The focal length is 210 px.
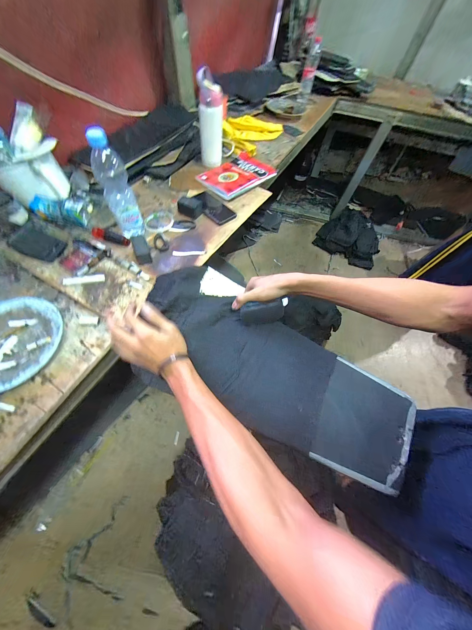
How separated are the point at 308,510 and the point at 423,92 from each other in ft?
8.24

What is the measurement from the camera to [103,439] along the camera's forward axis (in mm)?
1023

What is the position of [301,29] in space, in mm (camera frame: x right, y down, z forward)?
(382, -1653, 1234)

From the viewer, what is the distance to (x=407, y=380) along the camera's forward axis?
132.6cm

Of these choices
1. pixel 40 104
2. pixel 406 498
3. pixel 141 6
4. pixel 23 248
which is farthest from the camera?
pixel 141 6

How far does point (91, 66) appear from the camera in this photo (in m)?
0.66

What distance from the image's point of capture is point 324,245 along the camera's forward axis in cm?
171.2

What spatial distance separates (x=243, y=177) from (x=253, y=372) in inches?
26.14

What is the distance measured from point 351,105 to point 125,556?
2.50m

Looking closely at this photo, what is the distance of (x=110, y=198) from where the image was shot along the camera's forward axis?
518mm

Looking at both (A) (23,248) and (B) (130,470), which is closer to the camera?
(A) (23,248)

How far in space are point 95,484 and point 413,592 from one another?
123.9cm

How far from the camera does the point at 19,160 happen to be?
1.698 ft

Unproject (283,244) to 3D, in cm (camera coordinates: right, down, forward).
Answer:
(39.3, -57.7, 174.3)

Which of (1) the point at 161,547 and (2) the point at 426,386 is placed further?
(2) the point at 426,386

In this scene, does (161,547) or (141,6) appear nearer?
(161,547)

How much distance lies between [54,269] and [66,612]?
1.20 m

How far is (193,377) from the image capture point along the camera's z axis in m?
0.35

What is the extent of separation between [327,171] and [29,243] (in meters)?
2.29

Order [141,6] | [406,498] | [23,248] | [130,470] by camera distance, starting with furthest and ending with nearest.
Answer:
[130,470]
[141,6]
[23,248]
[406,498]

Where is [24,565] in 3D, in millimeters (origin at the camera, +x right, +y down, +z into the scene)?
(-795, 943, 799)

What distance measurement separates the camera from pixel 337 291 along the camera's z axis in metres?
0.39

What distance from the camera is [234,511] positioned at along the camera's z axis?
21.0 cm
